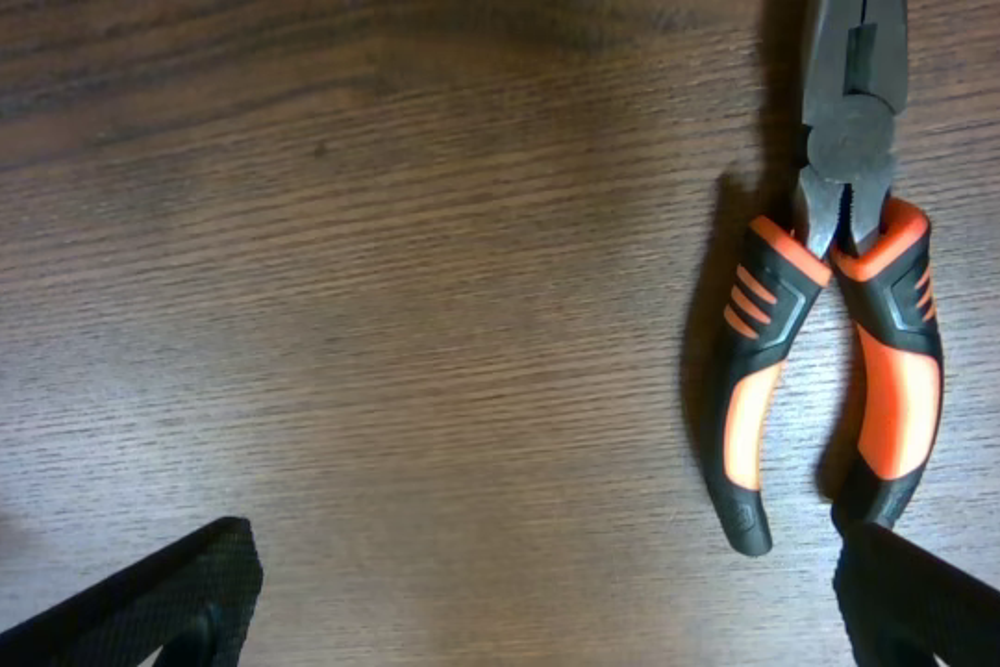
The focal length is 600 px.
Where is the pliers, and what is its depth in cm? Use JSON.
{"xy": [858, 223], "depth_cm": 11.8}
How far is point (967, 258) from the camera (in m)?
0.135
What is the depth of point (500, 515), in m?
0.176
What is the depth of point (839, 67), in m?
0.106
